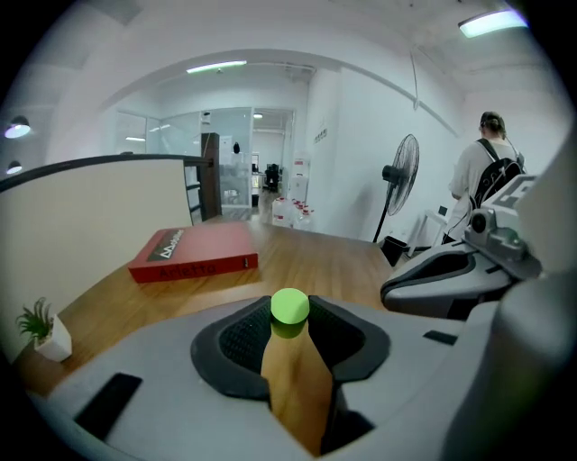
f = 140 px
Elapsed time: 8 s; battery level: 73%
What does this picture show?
A wide-angle view from a gripper shows a small round green object in front of black jaws, with a wooden surface, a red box and an office-like room beyond.

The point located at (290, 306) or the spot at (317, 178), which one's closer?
The point located at (290, 306)

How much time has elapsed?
The elapsed time is 8 s.

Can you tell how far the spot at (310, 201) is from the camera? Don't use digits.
Two hundred fifteen centimetres

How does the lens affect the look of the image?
Fisheye distortion with dark corners

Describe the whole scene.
A gripper with black jaws is in the foreground, with a small round green object at its centre. Beyond it are a wooden surface with a flat red box and a small potted plant to the left. Further back there is a white room with glass partitions, a black fan, and a person with a backpack standing on the right near some equipment.

